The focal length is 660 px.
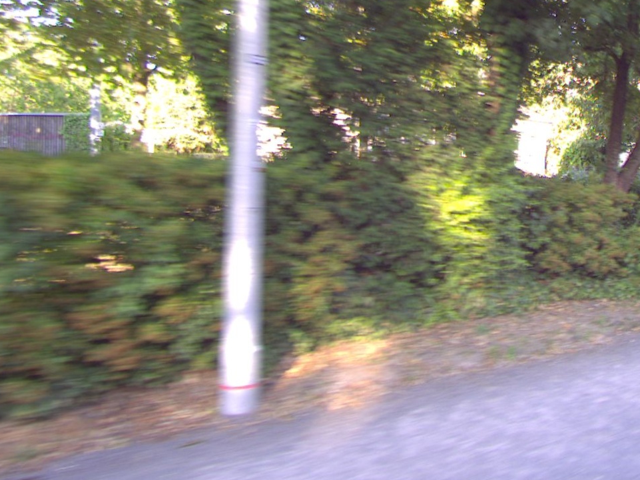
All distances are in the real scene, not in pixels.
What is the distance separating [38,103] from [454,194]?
32.1 metres

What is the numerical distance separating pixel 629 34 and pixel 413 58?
2.41 metres

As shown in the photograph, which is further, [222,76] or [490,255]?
[490,255]

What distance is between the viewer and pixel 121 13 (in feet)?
26.5

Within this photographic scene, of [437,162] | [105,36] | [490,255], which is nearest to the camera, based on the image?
[437,162]

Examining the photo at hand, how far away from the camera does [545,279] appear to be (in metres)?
6.27

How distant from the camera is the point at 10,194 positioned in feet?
11.1

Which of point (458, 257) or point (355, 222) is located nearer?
point (355, 222)

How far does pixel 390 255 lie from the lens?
5.13 m

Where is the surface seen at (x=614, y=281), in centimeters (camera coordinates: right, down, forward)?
(296, 42, 635)

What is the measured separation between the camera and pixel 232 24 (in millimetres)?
5183

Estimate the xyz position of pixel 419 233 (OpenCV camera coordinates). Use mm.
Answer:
(761, -45, 4993)

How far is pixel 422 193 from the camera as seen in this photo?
16.5 feet

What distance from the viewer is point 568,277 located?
6184 mm

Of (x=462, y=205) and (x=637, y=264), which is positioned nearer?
(x=462, y=205)

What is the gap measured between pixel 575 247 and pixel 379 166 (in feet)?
8.32

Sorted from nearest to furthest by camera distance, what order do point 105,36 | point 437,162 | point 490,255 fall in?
point 437,162, point 490,255, point 105,36

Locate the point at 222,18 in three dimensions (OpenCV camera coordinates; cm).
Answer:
(-75, -166, 522)

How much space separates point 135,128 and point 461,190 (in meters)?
2.45

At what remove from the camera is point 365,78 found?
14.8ft

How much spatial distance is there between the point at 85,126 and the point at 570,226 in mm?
4381

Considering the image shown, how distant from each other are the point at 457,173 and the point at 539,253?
64.1 inches

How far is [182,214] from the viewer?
12.8ft
